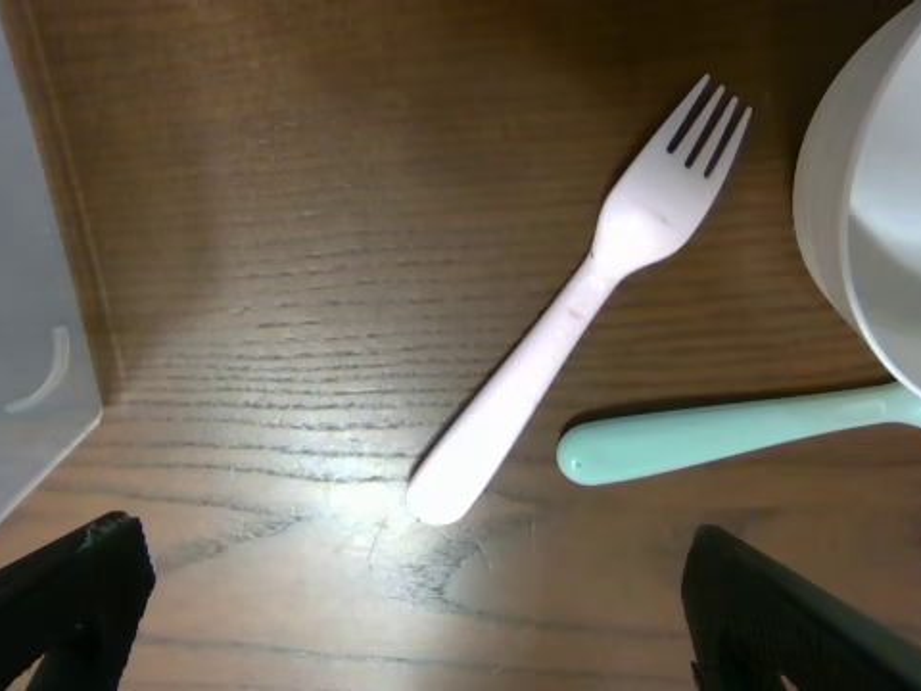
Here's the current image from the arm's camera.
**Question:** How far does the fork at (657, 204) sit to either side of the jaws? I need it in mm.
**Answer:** 68 millimetres to the right

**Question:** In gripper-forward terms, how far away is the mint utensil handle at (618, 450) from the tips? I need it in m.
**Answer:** 0.098 metres

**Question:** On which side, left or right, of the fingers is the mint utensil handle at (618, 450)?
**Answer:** Right

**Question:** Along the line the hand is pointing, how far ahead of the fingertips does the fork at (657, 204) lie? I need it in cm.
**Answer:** 10.0 centimetres

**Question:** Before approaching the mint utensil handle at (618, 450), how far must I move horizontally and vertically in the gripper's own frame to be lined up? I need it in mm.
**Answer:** 68 millimetres to the right and 44 millimetres down

